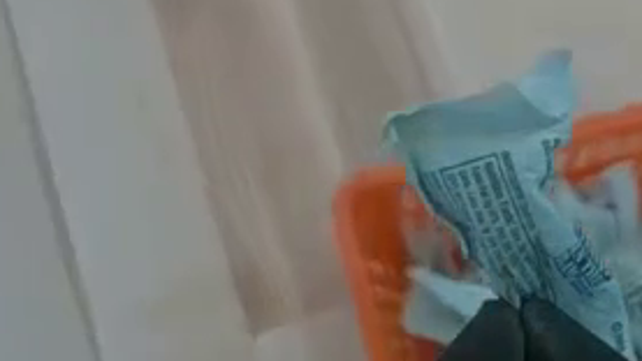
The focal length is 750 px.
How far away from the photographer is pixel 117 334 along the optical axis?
0.24 meters

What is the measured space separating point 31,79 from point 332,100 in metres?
0.10

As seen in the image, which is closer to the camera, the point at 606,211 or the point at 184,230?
the point at 606,211

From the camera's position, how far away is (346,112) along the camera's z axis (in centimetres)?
25.0

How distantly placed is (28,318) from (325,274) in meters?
0.09

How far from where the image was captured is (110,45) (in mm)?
262

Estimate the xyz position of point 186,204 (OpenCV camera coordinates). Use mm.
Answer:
(-41, 8, 247)

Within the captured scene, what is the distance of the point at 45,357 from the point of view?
0.24 m

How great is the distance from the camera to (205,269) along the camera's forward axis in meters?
0.24

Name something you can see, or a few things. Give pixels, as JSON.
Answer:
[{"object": "crumpled Stevia packet", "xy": [501, 207]}]

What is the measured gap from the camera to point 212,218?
0.805ft

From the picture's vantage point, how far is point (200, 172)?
0.25 metres

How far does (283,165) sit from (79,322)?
7.8 centimetres

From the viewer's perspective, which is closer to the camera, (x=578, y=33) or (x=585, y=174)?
(x=585, y=174)

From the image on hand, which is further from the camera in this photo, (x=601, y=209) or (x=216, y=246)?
(x=216, y=246)

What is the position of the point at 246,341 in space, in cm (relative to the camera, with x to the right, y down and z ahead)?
(-2.2, 4.9, 23.5)

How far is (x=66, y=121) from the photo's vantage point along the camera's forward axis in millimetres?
257

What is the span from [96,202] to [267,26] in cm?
7.9
